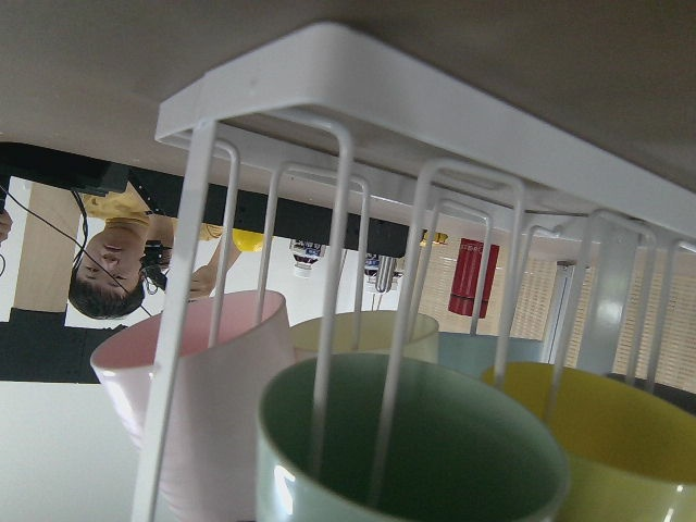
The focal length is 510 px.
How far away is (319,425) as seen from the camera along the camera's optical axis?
0.145 metres

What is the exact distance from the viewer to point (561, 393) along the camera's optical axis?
7.45 inches

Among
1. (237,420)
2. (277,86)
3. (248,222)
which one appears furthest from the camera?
(248,222)

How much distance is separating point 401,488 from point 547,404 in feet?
0.197

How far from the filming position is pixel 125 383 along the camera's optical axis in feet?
0.552

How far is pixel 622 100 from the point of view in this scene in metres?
0.101

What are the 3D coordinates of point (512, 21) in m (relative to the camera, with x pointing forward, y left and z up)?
(0.077, -0.025, 0.037)

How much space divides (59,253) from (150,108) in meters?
0.987

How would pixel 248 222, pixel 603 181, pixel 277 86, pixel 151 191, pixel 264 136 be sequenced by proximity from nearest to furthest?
1. pixel 277 86
2. pixel 603 181
3. pixel 264 136
4. pixel 151 191
5. pixel 248 222

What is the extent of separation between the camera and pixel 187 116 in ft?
0.500

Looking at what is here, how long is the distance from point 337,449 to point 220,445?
41 millimetres

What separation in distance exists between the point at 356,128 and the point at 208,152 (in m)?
0.053

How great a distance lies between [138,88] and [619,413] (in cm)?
20.1

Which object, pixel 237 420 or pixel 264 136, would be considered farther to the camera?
pixel 264 136

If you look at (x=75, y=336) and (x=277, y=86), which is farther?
(x=75, y=336)

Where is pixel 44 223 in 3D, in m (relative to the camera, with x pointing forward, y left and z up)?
(1.020, 0.616, 0.082)

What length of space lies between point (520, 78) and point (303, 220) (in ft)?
1.734

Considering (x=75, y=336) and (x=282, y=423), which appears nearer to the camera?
(x=282, y=423)

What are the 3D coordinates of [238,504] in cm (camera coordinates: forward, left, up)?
(18.4, 4.0, -8.7)

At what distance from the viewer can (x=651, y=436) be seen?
0.540 feet

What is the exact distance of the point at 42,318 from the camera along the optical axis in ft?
3.422

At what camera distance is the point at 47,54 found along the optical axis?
14.8 cm

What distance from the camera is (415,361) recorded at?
16.8cm
